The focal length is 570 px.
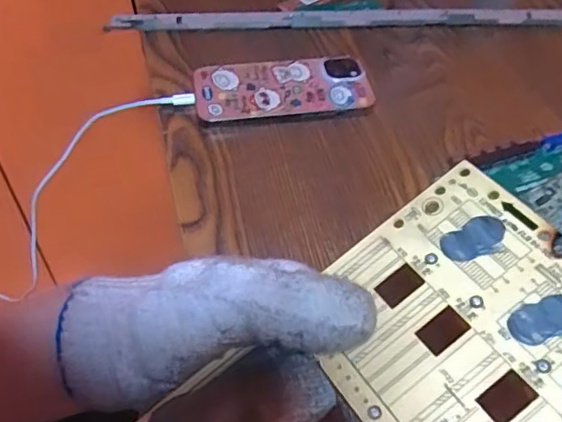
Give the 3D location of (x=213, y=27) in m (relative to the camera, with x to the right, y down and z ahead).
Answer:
(-0.066, -0.178, 0.550)

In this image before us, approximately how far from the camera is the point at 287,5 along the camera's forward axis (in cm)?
56.1

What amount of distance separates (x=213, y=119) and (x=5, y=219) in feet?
2.270

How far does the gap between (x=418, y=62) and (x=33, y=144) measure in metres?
0.634

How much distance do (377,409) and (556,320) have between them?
0.067m

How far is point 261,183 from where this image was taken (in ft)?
1.344

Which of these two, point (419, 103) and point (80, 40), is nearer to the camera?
point (419, 103)

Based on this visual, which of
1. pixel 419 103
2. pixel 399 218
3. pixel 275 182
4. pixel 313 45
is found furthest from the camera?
pixel 313 45

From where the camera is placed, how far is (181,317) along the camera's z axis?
21.4cm

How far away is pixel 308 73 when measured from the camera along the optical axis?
476mm

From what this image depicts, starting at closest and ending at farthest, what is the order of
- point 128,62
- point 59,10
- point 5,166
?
1. point 59,10
2. point 128,62
3. point 5,166

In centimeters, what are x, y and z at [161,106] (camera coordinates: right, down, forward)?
(-10.0, -8.7, 47.2)

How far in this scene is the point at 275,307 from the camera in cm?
20.0

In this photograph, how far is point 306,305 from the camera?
198mm

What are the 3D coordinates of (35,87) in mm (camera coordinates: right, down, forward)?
(-339, -171, 785)

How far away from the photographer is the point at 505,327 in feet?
0.633

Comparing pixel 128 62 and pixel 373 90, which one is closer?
pixel 373 90

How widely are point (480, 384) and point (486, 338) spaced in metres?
0.016

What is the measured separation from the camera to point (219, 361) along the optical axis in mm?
221

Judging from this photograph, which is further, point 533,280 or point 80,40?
point 80,40

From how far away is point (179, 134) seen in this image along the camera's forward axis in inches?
17.87

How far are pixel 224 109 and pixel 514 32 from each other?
0.976ft

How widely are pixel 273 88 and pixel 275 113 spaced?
27mm
